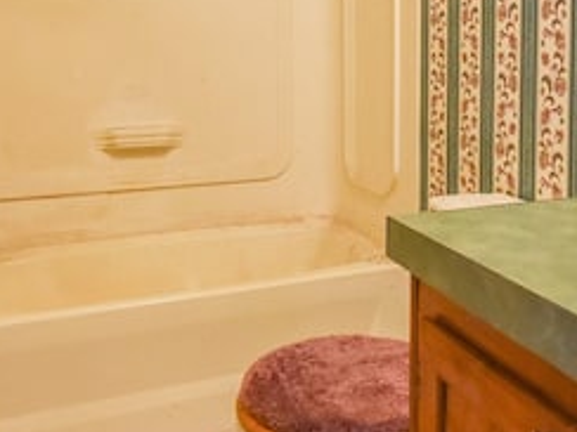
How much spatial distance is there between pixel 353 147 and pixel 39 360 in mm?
1175

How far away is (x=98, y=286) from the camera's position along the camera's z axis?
2426 millimetres

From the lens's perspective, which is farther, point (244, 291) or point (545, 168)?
point (244, 291)

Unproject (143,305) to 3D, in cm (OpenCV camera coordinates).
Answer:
(-34, 21, 185)

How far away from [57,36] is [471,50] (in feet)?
4.60

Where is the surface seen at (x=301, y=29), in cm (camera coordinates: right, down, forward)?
(5, -70, 256)

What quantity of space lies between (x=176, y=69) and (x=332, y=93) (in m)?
0.57

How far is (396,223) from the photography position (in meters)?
0.85

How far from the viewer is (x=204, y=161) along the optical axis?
2.58 metres

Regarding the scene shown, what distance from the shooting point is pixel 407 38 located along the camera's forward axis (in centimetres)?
194

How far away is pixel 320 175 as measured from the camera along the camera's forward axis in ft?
8.78

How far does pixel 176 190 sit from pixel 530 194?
56.2 inches

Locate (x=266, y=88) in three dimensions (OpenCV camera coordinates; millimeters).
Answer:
(-75, -475, 2579)

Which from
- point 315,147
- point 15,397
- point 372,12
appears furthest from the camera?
point 315,147

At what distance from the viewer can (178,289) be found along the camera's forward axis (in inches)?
97.9

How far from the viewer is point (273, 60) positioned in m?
2.56

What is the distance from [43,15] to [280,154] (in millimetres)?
917

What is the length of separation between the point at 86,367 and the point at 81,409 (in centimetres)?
11

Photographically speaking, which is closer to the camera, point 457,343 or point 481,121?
point 457,343

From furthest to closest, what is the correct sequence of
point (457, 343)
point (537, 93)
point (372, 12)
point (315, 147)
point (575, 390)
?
point (315, 147)
point (372, 12)
point (537, 93)
point (457, 343)
point (575, 390)

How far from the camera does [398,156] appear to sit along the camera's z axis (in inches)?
82.2

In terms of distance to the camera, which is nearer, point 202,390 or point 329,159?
point 202,390

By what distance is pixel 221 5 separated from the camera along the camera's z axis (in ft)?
8.12
